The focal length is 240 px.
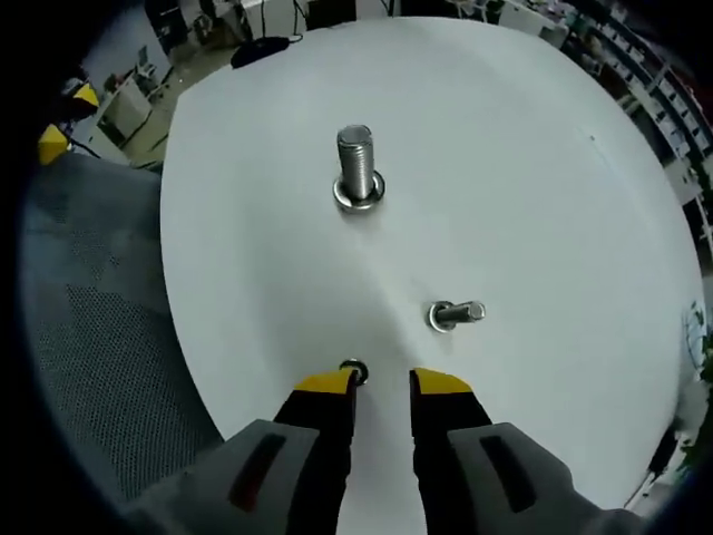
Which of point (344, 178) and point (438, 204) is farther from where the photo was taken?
point (438, 204)

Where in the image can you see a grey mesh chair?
[100,368]

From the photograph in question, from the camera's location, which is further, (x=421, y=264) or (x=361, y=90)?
(x=361, y=90)

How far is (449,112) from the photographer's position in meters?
0.20

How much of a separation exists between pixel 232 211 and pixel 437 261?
0.17 metres

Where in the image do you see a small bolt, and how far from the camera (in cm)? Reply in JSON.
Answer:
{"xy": [452, 315], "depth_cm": 11.3}

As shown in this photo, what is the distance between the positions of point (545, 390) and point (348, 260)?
0.19 metres

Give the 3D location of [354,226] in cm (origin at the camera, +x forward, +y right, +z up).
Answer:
(16.5, -1.3, 2.9)

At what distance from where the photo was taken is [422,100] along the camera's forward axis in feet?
0.67

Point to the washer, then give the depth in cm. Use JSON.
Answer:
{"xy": [364, 372], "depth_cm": 14.0}

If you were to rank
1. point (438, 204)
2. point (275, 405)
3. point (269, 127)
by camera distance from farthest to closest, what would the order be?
point (269, 127), point (438, 204), point (275, 405)

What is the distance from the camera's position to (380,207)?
0.17m

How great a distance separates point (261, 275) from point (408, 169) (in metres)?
0.14

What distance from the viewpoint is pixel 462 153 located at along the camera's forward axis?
0.18 metres

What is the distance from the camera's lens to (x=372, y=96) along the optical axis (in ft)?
0.67

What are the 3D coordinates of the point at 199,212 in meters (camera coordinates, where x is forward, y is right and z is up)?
(0.170, -0.160, 0.052)

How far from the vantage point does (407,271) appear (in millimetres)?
157

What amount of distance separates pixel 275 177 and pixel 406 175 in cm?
10.8

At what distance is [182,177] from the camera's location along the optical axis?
7.19 inches

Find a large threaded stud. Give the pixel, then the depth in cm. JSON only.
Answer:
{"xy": [357, 165], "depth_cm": 12.2}

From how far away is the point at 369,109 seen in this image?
19.8cm
